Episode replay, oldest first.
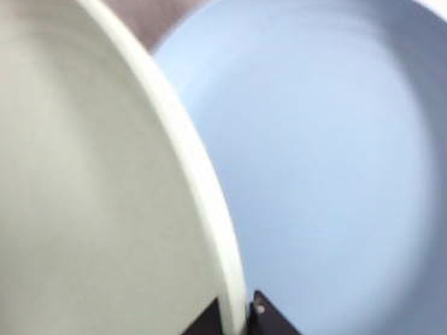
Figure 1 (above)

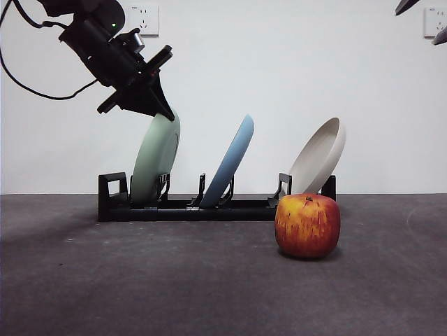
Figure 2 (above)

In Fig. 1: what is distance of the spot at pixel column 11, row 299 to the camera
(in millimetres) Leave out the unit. 195
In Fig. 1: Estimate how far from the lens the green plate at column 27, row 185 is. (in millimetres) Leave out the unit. 177
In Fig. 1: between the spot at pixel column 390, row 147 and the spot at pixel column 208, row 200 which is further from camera spot at pixel column 390, row 147
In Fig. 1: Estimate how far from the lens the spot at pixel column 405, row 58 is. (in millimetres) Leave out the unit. 234
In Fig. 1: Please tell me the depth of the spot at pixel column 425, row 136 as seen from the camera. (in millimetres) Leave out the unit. 234
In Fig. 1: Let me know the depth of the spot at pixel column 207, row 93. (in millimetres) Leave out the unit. 271
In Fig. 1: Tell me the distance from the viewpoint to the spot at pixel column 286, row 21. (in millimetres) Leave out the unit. 251
